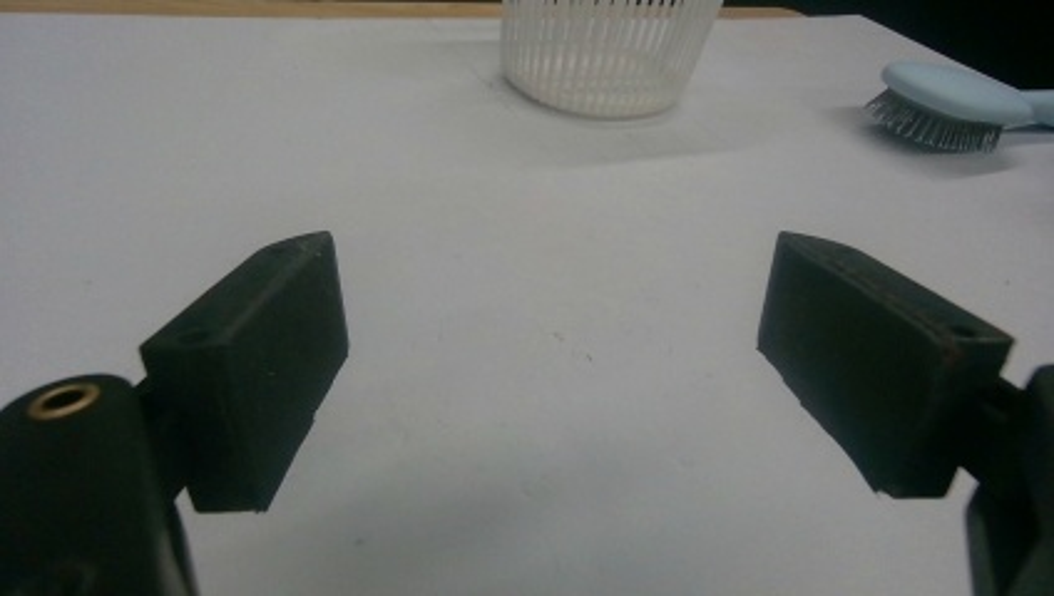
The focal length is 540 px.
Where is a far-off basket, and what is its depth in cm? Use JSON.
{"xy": [597, 55], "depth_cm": 30.0}
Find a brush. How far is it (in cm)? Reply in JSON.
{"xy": [945, 108], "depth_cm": 34.5}
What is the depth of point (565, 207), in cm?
25.9
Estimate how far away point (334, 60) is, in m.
0.34
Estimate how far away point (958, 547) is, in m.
0.16
